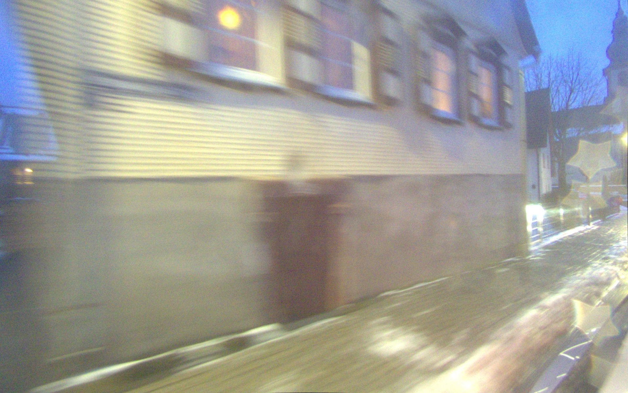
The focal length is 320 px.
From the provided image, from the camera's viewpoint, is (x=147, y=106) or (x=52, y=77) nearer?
(x=52, y=77)

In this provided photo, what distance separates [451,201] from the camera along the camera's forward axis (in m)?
5.63

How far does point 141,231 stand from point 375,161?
3.06 metres

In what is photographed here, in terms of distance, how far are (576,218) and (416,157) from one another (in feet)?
34.1

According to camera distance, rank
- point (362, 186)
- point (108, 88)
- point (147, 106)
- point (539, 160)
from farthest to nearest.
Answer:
point (539, 160) → point (362, 186) → point (147, 106) → point (108, 88)

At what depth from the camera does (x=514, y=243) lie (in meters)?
7.06

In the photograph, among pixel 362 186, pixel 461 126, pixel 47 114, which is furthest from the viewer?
pixel 461 126

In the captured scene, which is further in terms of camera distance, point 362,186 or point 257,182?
point 362,186

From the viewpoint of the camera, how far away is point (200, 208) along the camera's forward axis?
3.09m

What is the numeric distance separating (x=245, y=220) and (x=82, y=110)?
1.64 meters

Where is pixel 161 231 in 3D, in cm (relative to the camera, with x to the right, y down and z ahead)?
(-131, 32, 286)

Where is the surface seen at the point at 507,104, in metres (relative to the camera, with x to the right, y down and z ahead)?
(4.16, -1.78, 6.83)

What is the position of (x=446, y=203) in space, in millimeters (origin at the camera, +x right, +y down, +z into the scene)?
(2331, 171, 5536)

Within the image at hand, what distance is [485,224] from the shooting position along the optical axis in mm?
6286

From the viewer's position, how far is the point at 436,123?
544 cm

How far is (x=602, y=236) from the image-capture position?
32.3 ft

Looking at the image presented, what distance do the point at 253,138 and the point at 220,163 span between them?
1.55 ft

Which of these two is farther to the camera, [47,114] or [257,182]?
[257,182]

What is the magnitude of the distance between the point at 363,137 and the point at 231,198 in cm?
210

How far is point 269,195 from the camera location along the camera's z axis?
3.55 m

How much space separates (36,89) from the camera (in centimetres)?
231

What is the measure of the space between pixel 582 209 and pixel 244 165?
14308mm

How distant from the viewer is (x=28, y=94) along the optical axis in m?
2.38
